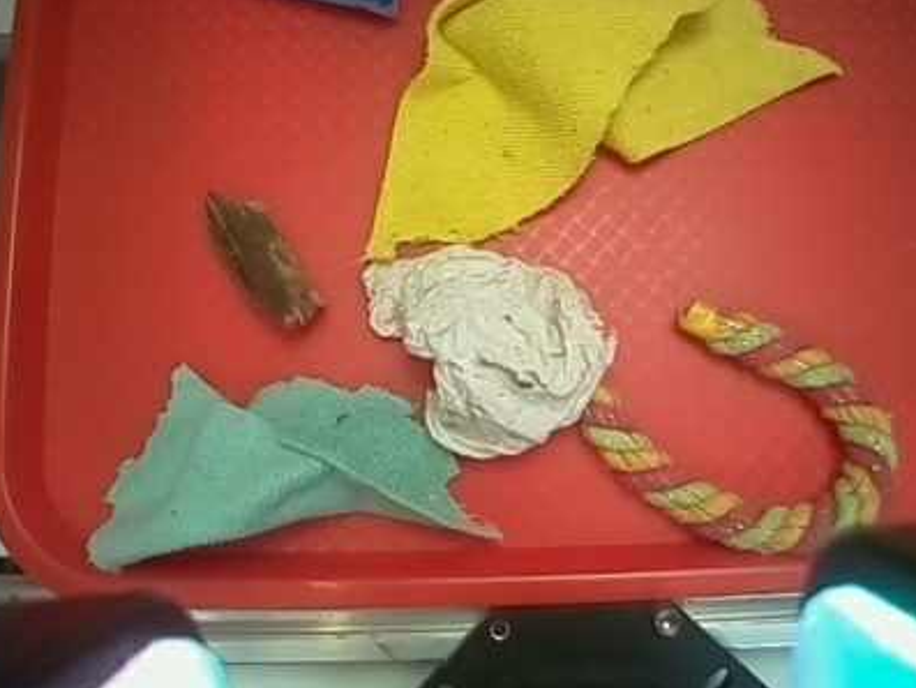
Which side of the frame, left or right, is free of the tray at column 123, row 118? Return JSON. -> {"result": "right"}
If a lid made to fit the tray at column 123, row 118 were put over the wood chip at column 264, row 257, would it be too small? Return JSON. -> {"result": "no"}
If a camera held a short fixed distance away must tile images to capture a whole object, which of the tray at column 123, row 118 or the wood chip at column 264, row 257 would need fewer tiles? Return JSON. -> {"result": "the wood chip"}
